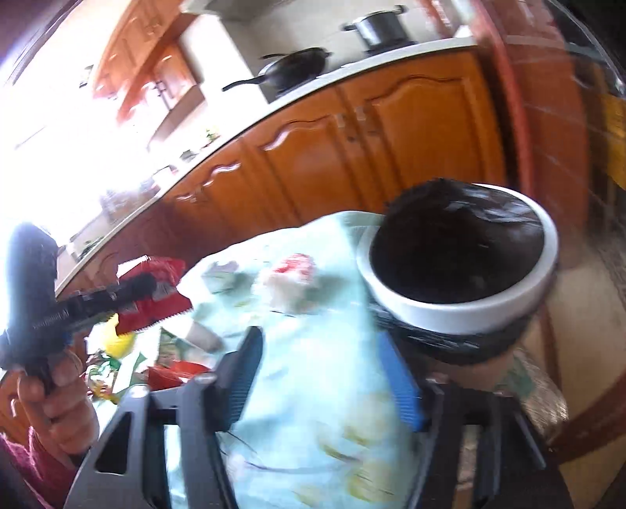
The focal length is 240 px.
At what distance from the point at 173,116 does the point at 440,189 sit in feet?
5.862

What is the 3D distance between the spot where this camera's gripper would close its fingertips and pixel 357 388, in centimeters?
6.9

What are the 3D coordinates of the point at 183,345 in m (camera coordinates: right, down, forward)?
(-0.198, 0.112, 0.303)

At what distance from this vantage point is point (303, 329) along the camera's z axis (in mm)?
241

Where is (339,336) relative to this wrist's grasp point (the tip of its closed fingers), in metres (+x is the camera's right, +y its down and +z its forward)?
(0.018, 0.025, 0.083)

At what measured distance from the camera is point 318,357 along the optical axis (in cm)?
20.4

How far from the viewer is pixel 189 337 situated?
0.251 meters

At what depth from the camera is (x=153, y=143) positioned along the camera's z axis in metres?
1.471

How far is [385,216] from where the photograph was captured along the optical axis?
10.85 inches

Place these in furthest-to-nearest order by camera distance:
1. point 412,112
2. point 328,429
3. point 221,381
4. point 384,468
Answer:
1. point 412,112
2. point 328,429
3. point 384,468
4. point 221,381

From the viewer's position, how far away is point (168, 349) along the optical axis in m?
0.281

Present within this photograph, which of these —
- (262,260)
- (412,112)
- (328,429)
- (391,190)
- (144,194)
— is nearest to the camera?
(328,429)

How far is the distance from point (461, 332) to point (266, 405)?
168mm

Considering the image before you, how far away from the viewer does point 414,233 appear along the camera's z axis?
0.293m

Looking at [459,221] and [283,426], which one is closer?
[283,426]

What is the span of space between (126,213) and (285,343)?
1.865 meters

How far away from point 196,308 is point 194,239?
4.001 feet

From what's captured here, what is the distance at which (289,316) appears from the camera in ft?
0.880

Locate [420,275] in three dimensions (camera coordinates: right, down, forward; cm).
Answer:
(14.0, 0.9, 30.9)

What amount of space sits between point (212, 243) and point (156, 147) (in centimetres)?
128.4

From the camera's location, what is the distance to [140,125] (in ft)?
4.045

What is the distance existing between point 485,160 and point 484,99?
0.202 m

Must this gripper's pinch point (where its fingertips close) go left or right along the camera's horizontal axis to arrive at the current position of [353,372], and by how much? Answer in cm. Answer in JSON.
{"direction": "right", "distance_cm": 2.6}

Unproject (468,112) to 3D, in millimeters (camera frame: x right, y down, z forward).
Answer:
(445, -463, 495)

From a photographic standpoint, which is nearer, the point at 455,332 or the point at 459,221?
the point at 455,332

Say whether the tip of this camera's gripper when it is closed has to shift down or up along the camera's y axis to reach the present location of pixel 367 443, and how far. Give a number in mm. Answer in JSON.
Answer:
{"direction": "down", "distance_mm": 77}

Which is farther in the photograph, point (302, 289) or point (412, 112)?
point (412, 112)
